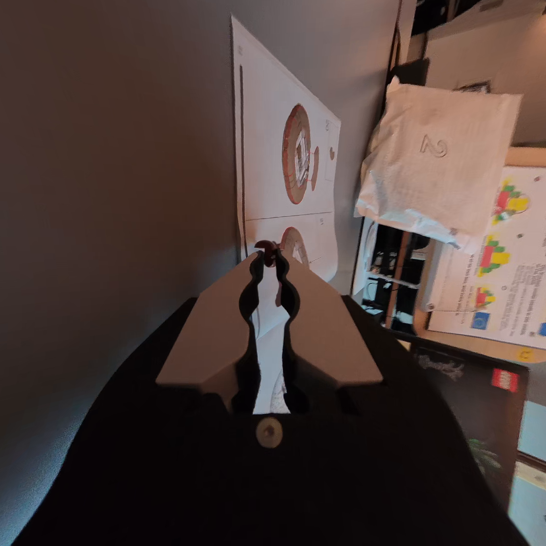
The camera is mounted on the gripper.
What's the distance to the propped instruction sheet located at (496, 266) from the camera position?
A. 38.3 cm
B. 20.9 cm
A.
Work out how far the open instruction booklet located at (266, 148) is from the camera's viewpoint.
A. 15.4 cm
B. 27.7 cm
C. 8.6 cm
D. 4.8 cm
A.
What's the depth of the table located at (118, 206) in this frame?
A. 8.7 cm
B. 16.3 cm
A.
Work out which of the black lego box located at (473, 398) and the spot at pixel (305, 123) is closer to the camera.
A. the black lego box located at (473, 398)
B. the spot at pixel (305, 123)
B.
